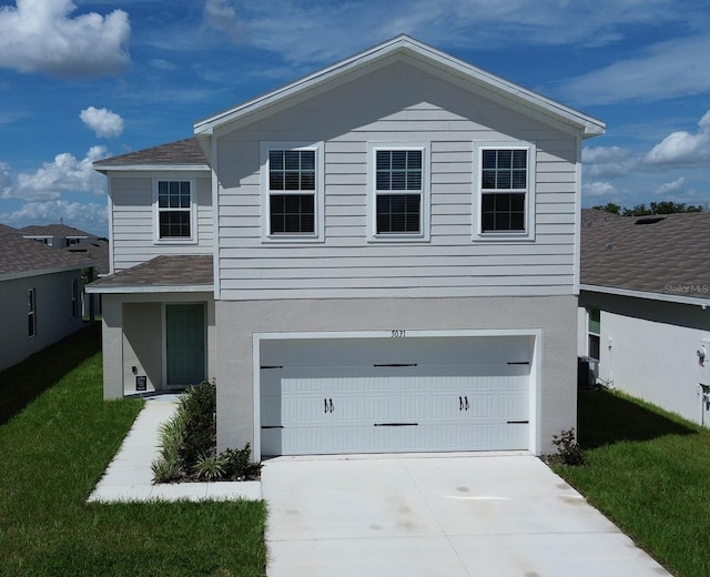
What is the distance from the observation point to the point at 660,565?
25.7ft

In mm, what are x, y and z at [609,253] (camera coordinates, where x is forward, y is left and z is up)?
(21375, -7526, 1033)

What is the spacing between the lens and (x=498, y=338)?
12039 millimetres

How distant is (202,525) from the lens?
8688 mm

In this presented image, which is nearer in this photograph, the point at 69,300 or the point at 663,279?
the point at 663,279

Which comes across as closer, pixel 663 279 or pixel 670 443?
pixel 670 443

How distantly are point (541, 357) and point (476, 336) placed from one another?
1107mm

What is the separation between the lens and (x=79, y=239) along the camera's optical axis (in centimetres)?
5319

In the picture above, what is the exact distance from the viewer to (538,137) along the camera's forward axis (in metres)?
11.6

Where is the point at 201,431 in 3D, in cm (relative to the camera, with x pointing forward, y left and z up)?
(1191, 253, -235)

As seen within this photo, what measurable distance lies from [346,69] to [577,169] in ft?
13.2

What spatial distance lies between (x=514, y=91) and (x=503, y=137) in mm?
720

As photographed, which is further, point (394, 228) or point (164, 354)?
point (164, 354)

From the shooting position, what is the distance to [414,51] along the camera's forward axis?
36.7 feet

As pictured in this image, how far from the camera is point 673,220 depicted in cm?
2205

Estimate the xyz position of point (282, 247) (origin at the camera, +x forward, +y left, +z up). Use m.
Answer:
(11.39, 1.14, 0.64)

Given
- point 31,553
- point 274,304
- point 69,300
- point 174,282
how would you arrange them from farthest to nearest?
point 69,300
point 174,282
point 274,304
point 31,553

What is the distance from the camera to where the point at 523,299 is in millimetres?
11742

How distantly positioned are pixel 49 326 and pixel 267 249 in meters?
15.6

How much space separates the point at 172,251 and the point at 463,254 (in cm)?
860

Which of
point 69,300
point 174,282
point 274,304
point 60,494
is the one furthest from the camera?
point 69,300

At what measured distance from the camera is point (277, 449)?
11.8 m

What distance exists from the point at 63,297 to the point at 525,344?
19.6m
